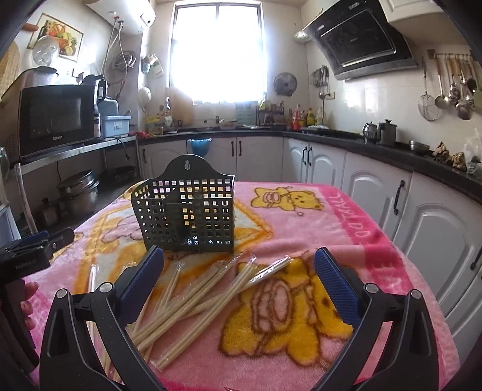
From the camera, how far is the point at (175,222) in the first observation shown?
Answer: 0.30 meters.
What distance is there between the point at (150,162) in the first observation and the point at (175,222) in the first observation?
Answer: 1.37 meters.
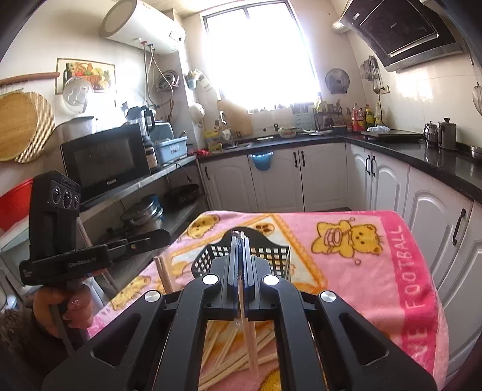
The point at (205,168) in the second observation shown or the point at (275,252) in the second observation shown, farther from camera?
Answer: The point at (205,168) in the second observation shown.
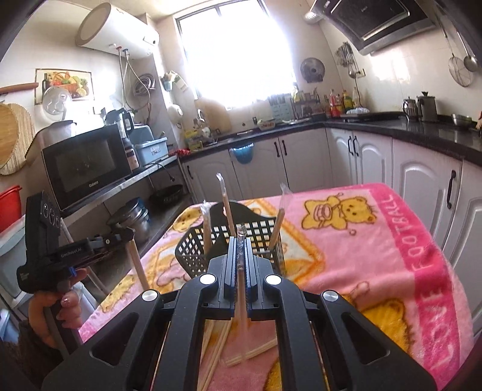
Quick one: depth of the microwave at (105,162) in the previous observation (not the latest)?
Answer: 0.61 meters.
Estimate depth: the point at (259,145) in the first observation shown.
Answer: 1.53 meters.
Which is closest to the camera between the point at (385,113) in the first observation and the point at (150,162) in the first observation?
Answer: The point at (385,113) in the first observation.
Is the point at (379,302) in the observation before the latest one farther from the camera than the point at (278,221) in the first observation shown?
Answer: No.
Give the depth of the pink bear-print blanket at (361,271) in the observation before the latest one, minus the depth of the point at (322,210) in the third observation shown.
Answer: -0.16 meters.
